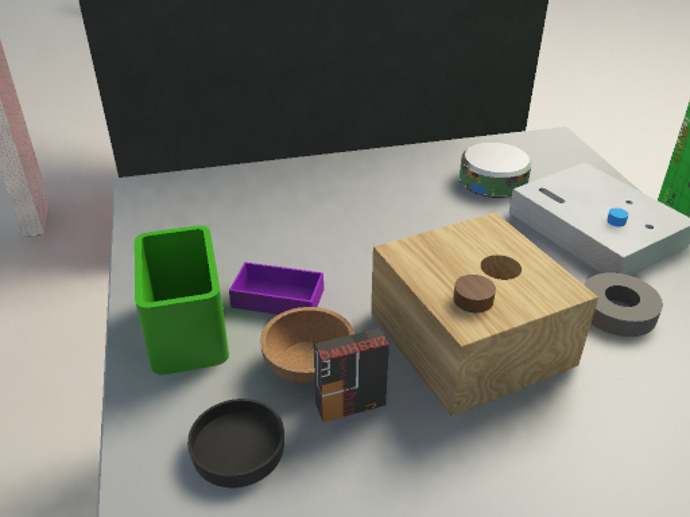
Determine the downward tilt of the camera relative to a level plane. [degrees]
37
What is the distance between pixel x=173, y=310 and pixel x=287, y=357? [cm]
11.0
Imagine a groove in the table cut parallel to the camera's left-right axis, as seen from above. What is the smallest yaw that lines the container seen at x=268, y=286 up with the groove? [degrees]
12
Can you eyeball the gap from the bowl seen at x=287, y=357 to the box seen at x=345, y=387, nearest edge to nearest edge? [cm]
0.6
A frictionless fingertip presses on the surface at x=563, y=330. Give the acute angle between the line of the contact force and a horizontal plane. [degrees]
0
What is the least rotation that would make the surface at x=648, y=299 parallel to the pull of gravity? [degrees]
90
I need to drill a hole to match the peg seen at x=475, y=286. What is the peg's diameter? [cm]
3.2
